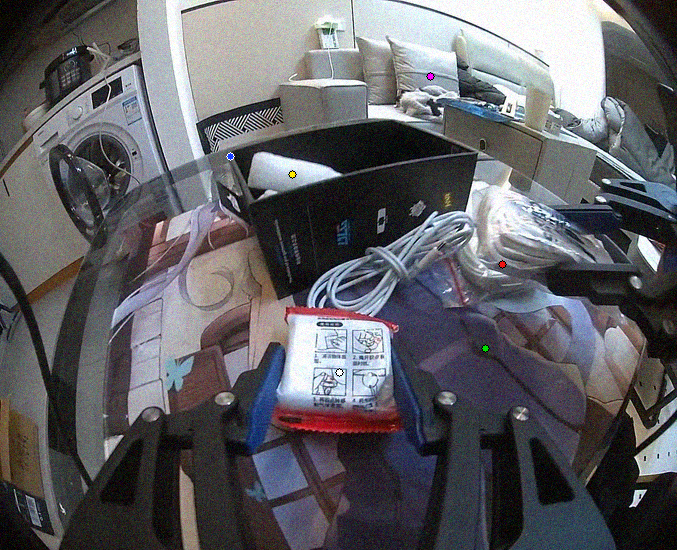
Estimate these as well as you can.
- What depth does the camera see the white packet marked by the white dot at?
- 0.107m.
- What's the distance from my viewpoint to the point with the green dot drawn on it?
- 0.137m.
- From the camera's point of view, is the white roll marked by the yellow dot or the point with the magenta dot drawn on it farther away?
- The point with the magenta dot drawn on it.
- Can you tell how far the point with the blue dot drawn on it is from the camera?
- 0.183m.
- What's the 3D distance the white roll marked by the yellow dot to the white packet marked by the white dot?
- 0.124m.
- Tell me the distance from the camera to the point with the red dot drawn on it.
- 0.097m.
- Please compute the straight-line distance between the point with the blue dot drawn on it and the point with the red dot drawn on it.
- 0.205m.
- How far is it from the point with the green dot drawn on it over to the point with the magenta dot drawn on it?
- 1.531m.
